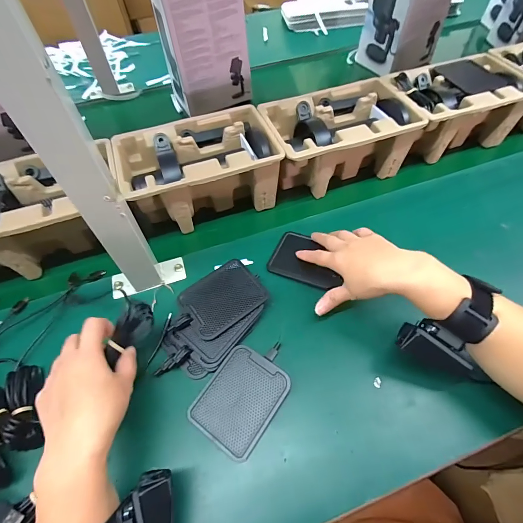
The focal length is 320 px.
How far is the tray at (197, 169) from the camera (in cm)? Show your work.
Edges: (121, 191), (285, 153)
Actual size ≈ 26.5 cm
Size in pixels = √((285 − 121)² + (191 − 153)²) = 168 px
Distance from the camera = focal length × actual size / size in pixels = 320 × 26.5 / 168 = 50.5 cm
